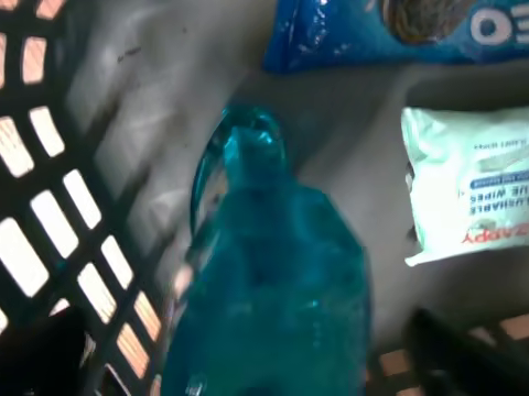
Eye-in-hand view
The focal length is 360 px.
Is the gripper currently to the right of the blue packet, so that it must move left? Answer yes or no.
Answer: no
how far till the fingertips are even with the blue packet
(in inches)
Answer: 3.5 in more.
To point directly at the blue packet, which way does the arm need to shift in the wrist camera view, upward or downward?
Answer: I'd say up.
